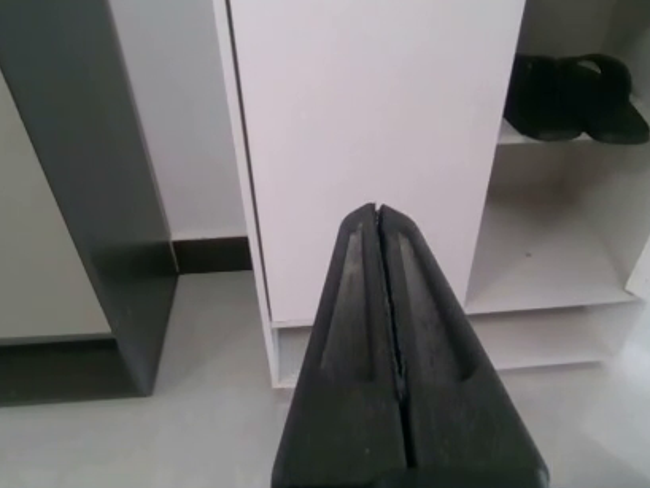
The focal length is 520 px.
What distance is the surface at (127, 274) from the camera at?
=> About 70.3 centimetres
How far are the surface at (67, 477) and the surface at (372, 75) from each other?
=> About 63.5 centimetres
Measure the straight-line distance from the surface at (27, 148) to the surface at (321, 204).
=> About 28.4 centimetres
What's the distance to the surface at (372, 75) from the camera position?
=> About 47.4 centimetres
